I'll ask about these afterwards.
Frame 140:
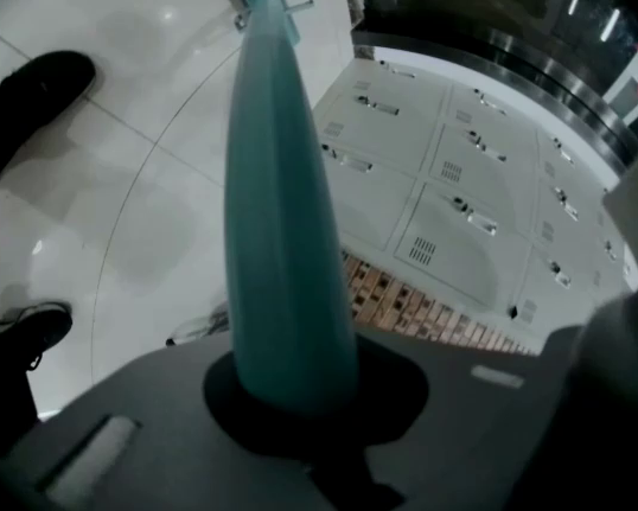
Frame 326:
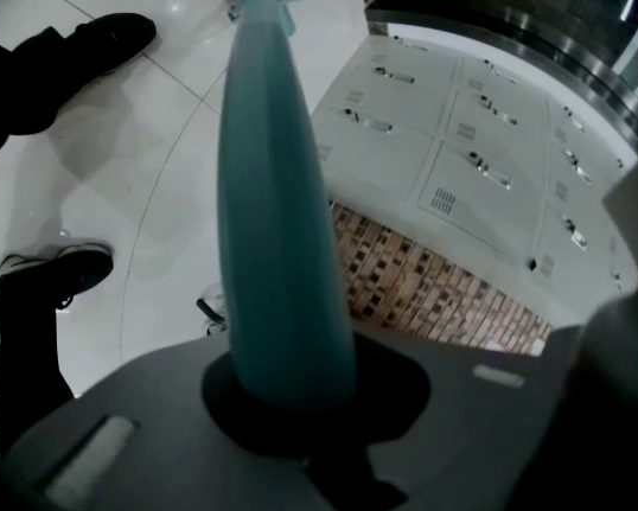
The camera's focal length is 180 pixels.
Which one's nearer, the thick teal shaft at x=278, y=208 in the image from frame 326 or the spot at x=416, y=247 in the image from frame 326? the thick teal shaft at x=278, y=208 in the image from frame 326
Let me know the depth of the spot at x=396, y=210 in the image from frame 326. 49.3 cm
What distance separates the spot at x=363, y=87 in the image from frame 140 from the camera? 49.4 cm
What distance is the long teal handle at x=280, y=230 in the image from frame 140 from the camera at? 6.5 cm
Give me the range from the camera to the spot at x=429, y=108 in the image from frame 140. 43.9 cm
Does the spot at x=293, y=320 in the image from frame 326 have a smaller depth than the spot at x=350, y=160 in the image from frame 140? yes
